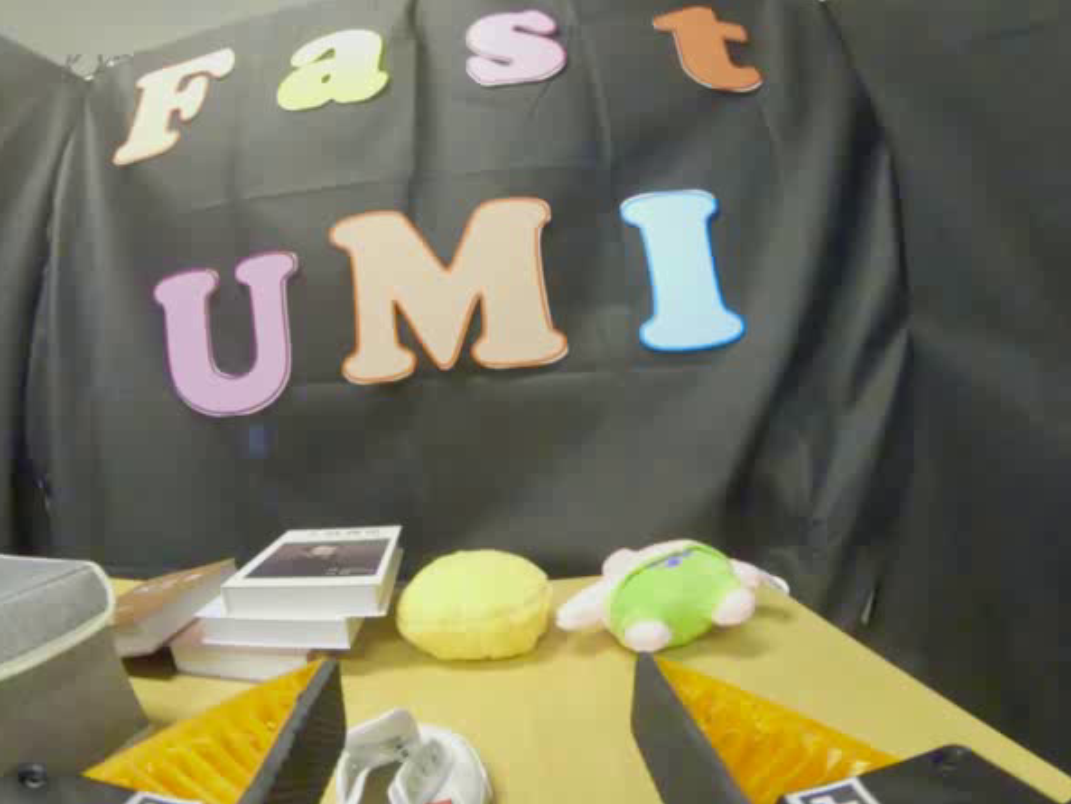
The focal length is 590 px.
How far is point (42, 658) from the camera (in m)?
0.302
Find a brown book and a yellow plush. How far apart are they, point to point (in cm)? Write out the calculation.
Brown book: at (163, 598), depth ≈ 62.6 cm
Yellow plush: at (475, 602), depth ≈ 57.6 cm
Difference in the image plane ≈ 39.3 cm
Depth difference = 62.6 − 57.6 = 5.0 cm
Straight-line distance = √(difference in the image plane² + depth difference²) = √(39.3² + 5.0²) = 39.6 cm
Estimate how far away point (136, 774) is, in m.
0.078
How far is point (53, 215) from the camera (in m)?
1.046
